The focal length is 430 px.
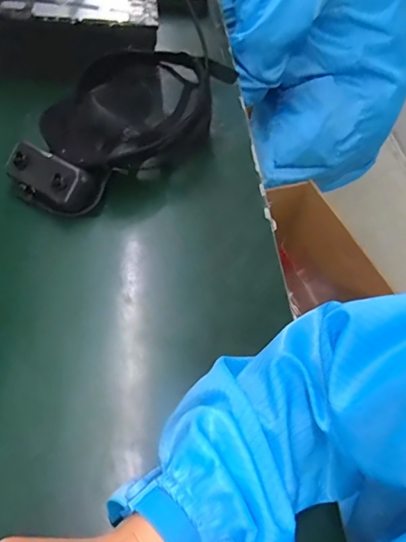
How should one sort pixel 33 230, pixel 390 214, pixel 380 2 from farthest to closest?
pixel 390 214 > pixel 380 2 > pixel 33 230

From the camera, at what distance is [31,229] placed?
1.620ft

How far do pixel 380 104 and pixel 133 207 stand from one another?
2.057 ft

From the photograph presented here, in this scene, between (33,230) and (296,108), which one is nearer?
(33,230)

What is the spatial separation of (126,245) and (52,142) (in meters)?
0.15

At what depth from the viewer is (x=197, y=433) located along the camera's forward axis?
27.4cm

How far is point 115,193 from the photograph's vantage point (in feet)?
1.74

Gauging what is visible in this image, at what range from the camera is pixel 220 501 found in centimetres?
26.6

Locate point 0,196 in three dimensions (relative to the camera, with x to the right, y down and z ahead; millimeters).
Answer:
(-233, -86, 498)

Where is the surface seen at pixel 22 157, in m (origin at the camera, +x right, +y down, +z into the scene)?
(-0.205, -0.129, 0.492)

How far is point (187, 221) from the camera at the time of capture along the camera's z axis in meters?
0.54

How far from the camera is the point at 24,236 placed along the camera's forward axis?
49.0cm

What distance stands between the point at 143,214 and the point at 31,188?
5.20 inches

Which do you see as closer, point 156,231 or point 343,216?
point 156,231

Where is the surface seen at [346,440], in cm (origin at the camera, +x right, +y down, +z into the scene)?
(9.1, 10.8, 27.4)

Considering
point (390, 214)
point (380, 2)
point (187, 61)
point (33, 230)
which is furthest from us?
point (390, 214)

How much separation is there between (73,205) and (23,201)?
0.212 ft

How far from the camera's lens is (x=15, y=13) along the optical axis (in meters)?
0.62

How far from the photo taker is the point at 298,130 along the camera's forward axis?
89.3 cm

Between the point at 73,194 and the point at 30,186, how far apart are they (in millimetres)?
53

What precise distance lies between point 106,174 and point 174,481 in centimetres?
36.7

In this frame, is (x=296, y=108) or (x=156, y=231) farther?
(x=296, y=108)

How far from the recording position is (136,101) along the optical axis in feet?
1.99
